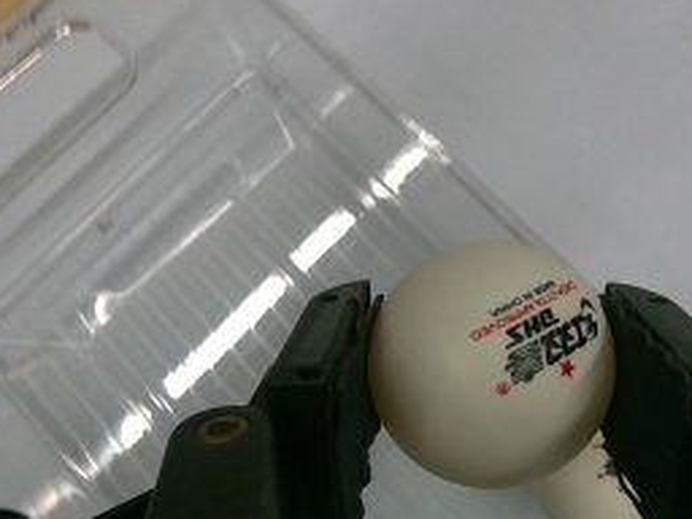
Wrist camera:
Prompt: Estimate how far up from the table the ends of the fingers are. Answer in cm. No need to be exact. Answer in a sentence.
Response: The drop is 9cm.

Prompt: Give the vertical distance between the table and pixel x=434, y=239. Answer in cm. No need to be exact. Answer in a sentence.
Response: It's 0cm up.

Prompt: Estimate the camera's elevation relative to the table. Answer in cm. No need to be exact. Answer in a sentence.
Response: It's 21cm up.

